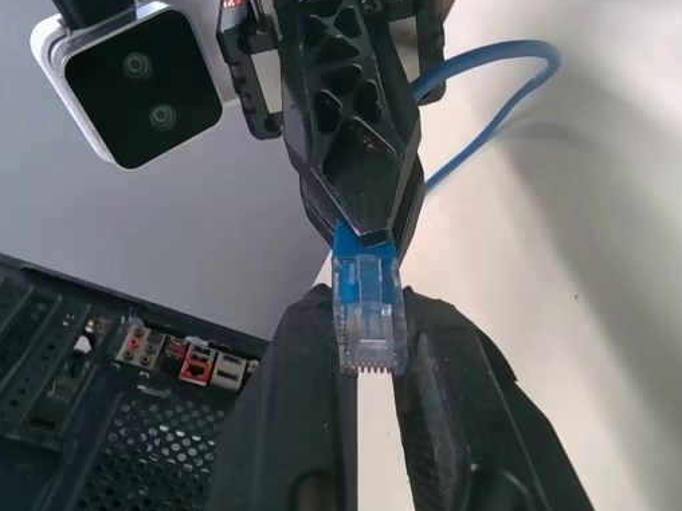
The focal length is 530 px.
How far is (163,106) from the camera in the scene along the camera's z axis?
161 millimetres

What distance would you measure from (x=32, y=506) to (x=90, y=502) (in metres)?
0.026

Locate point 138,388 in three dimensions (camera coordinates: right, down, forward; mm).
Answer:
(-126, 83, 323)

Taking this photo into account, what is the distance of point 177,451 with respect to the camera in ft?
0.990

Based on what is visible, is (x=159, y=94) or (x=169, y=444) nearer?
(x=159, y=94)

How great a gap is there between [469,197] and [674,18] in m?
0.140

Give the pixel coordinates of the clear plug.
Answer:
[367, 317]

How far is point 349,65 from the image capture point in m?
0.115

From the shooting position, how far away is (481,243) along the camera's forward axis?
0.937 ft

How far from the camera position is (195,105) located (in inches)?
6.50

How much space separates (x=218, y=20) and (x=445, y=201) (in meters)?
0.231

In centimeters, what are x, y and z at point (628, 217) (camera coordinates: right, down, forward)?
(10.0, -1.3, 18.7)

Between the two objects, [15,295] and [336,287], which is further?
[15,295]

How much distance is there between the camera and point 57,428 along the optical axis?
0.282 metres

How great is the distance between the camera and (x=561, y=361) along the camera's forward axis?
190mm

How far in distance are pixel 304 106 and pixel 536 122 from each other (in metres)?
0.202

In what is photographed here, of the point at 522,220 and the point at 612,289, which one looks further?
the point at 522,220

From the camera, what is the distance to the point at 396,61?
0.392 feet
